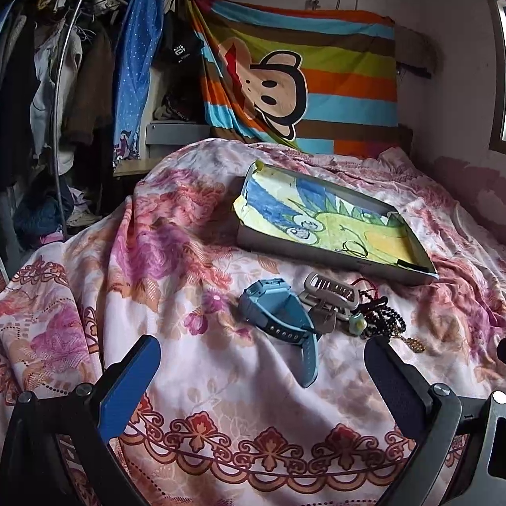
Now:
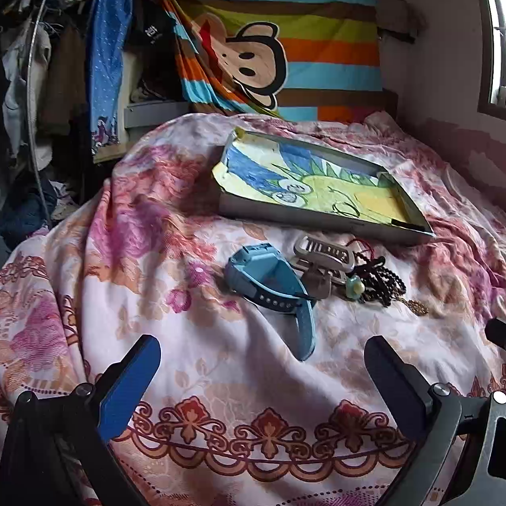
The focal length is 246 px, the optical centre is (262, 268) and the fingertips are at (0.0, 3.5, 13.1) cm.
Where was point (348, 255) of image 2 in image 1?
[354, 293]
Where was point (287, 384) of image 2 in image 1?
[290, 407]
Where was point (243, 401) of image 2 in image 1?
[248, 419]
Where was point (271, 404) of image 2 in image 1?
[274, 423]
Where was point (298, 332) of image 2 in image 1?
[302, 361]
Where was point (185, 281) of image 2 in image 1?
[203, 306]
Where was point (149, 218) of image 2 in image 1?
[170, 243]
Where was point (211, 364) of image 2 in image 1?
[221, 384]
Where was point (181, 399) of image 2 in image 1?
[192, 413]
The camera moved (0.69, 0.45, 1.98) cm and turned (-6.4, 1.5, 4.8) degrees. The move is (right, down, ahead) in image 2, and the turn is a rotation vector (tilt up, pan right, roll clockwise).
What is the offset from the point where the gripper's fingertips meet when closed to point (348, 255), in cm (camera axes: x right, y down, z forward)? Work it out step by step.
Match in image 1: (354, 293)
Lens distortion: small
Corrected for the turn = (354, 293) rotated by (6.4, -1.5, -4.8) degrees = (347, 258)
Parallax in y = 258 - 255 = 3 px, too small to triangulate
Depth by eye ~ 23.8 cm
Right of the camera ~ 8.7 cm
Down from the camera ~ -1.3 cm
From the fingertips = (right, down, depth) - fingertips = (8.7, -1.3, 23.8) - (0.0, 3.5, 13.1) = (8.7, -4.8, 10.7) cm
Between the fingers? no
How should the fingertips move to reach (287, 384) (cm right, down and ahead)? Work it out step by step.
Match in image 1: (290, 407)
Lens distortion: too large to triangulate
Depth by eye ~ 14.6 cm
Right of the camera ~ 1.6 cm
Down from the camera ~ 7.5 cm
From the fingertips = (right, down, depth) - fingertips = (1.6, 7.5, 14.6) - (0.0, 3.5, 13.1) = (1.6, 4.0, 1.5) cm
Between the fingers? no
